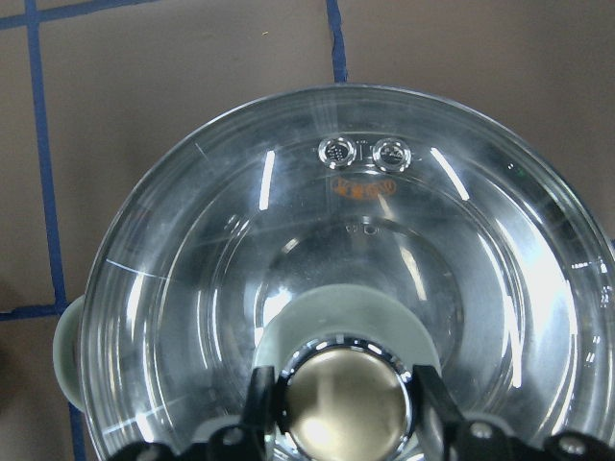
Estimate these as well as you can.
From the viewpoint of this photo, the gold-beige knob seen at 346,400 is 0.14 metres away.
From the viewpoint of this photo, the spot at pixel 365,349 is 0.14 metres away.
From the viewpoint of this photo, the spot at pixel 111,190 is 0.35 metres away.
From the viewpoint of this photo, the spot at pixel 51,190 is 0.36 metres away.
